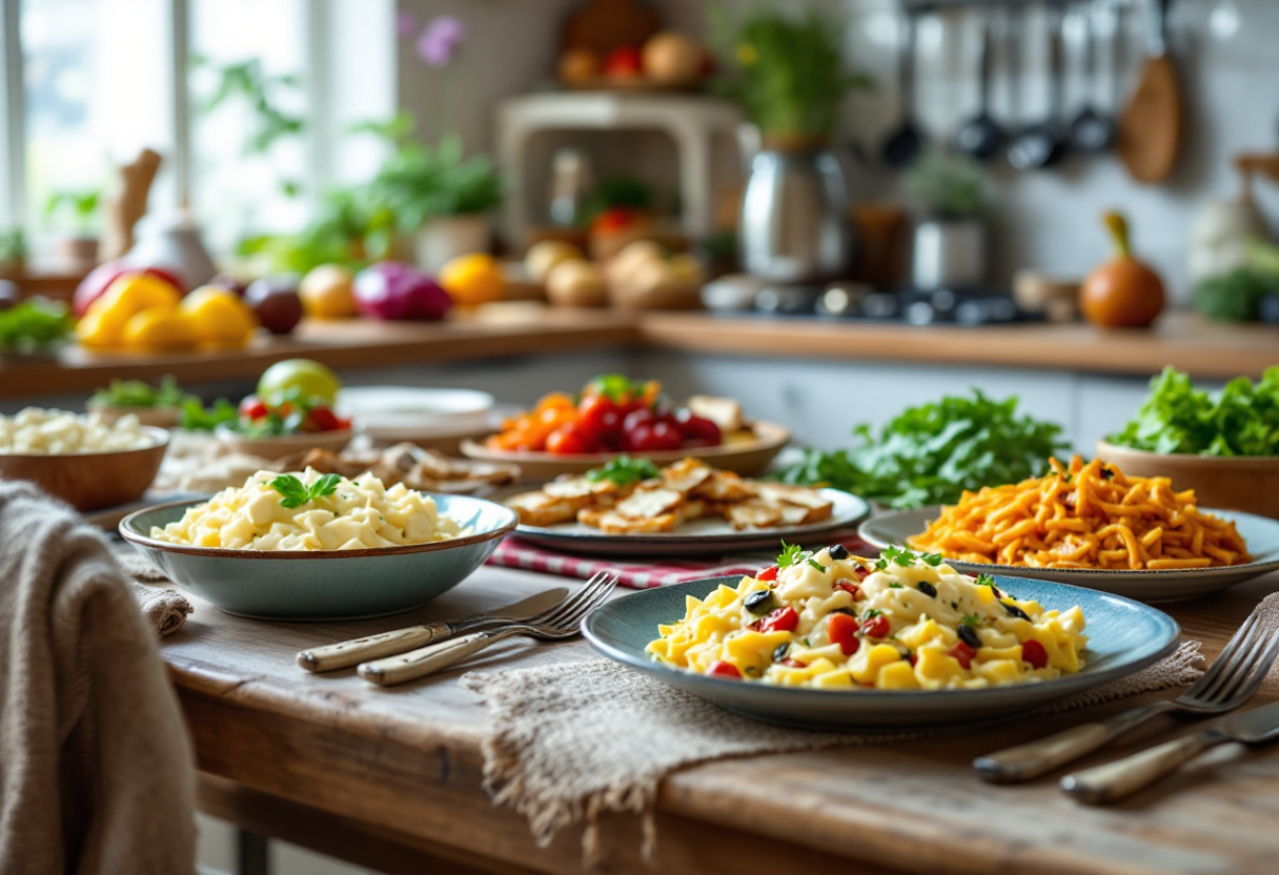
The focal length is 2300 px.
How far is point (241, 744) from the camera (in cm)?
125.3
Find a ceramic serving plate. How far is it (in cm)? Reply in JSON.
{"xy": [894, 709], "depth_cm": 110.8}
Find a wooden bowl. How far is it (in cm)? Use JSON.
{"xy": [712, 455], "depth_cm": 177.7}
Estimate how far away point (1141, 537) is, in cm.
139.3
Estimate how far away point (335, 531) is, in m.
1.349
